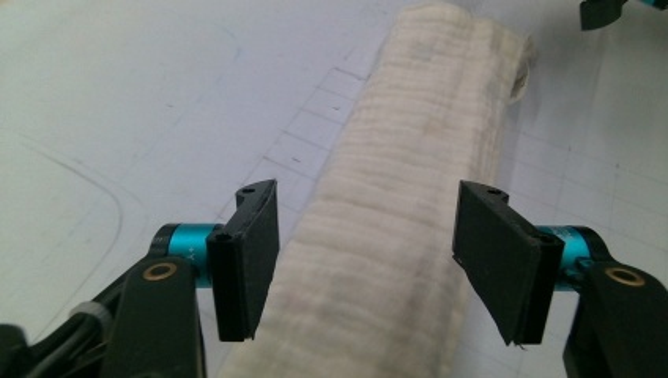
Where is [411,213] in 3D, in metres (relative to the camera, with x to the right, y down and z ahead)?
(0.033, 0.010, 0.144)

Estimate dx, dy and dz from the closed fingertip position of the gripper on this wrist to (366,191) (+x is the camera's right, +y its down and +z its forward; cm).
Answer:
(0.4, -0.6, 3.6)

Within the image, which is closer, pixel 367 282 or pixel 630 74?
pixel 367 282

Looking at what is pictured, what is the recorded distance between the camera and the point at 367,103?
0.181 metres

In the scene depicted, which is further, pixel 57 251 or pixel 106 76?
pixel 106 76

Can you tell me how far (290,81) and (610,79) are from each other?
19.8 cm

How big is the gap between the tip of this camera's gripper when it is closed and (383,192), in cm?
3.8

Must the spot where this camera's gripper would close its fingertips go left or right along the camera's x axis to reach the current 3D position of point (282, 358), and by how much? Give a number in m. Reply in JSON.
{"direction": "left", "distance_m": 0.028}

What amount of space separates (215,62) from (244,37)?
3.0 centimetres

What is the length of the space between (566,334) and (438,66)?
0.459ft

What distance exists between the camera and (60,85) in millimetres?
212

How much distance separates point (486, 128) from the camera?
169mm

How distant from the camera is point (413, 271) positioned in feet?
0.433

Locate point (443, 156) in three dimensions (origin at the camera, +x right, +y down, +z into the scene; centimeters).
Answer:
(5.1, -1.5, 15.9)

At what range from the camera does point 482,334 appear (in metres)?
0.137

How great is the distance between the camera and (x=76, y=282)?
14.9cm

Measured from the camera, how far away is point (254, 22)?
0.796 ft

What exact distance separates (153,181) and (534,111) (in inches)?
8.45

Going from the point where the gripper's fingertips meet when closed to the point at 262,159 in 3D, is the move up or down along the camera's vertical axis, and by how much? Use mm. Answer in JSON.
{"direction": "up", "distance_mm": 23}

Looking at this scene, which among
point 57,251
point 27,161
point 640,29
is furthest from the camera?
point 640,29

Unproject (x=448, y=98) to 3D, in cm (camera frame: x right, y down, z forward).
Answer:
(5.9, -4.7, 17.6)

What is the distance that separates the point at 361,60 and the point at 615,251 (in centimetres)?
17.0

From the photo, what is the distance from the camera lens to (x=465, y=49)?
7.54 inches

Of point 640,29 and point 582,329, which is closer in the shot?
point 582,329

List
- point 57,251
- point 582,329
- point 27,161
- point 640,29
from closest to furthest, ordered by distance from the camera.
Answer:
point 582,329, point 57,251, point 27,161, point 640,29

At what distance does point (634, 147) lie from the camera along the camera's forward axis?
0.184 meters

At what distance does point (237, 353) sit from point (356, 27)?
21.4 centimetres
